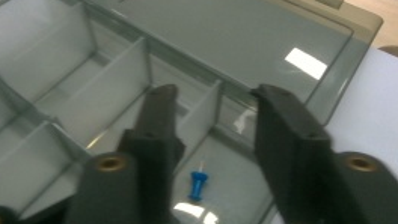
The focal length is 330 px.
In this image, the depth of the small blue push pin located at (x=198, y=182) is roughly 17.0 centimetres.
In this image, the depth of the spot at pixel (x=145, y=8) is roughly 24.2 centimetres.
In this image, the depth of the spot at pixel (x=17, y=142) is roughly 18.1 centimetres.
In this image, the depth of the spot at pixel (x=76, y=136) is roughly 16.6 centimetres.
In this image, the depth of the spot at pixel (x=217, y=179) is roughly 17.3 centimetres.
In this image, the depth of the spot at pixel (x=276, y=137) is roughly 8.5 centimetres.
